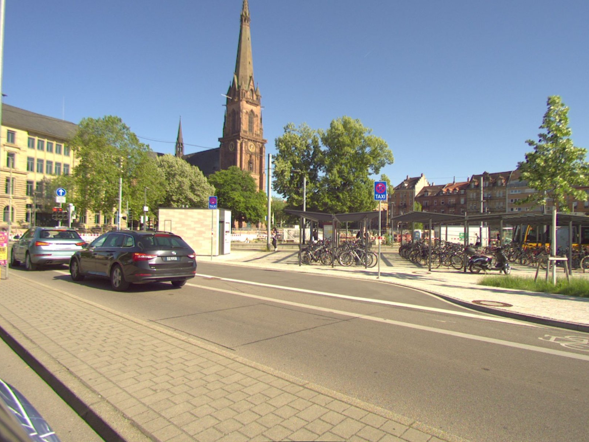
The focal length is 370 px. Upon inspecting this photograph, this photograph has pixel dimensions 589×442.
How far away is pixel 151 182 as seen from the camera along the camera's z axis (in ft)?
216

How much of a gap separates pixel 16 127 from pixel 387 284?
79235mm

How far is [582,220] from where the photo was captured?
16500 millimetres

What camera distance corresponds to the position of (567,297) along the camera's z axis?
930 cm

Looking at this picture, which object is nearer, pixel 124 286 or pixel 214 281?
pixel 124 286

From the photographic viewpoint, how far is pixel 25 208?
69.4 meters

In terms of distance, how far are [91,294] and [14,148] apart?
249 feet

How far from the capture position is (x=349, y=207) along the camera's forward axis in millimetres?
58874

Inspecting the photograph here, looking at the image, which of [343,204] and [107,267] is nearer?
[107,267]

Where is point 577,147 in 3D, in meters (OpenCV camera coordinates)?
(8.12, -2.04, 10.25)

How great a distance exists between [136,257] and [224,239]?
1505 cm

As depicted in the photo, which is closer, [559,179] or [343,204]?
[559,179]

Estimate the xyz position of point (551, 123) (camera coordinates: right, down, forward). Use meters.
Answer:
(8.07, -2.98, 11.23)

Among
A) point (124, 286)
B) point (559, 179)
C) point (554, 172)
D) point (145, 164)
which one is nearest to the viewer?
point (124, 286)

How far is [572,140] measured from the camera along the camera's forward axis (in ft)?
36.6

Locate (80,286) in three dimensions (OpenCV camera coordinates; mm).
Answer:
(-5692, 1680, 10019)

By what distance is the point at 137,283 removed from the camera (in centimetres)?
876

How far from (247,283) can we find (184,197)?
65.7 metres

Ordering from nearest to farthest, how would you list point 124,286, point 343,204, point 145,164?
point 124,286, point 343,204, point 145,164

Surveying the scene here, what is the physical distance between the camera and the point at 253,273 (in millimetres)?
14164

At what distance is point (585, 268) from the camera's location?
15.7 meters

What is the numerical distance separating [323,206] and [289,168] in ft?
30.2

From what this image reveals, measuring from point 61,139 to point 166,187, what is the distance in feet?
86.9
